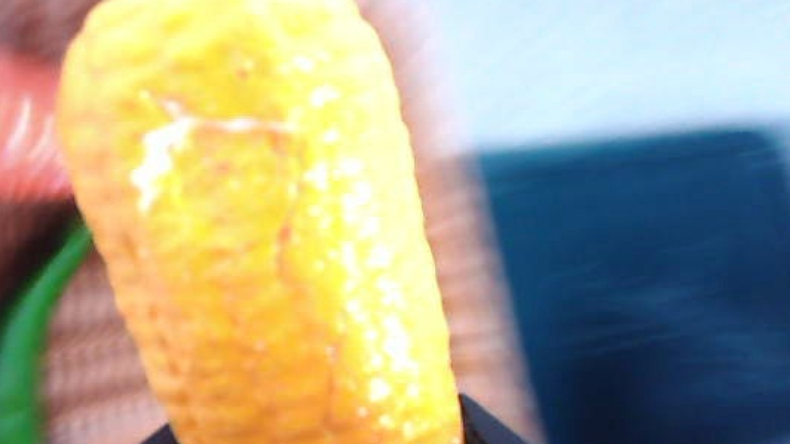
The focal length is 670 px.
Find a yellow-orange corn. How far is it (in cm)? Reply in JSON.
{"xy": [236, 140], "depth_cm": 7.8}
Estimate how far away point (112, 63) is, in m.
0.079
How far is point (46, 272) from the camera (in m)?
0.228
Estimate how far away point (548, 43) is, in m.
0.344
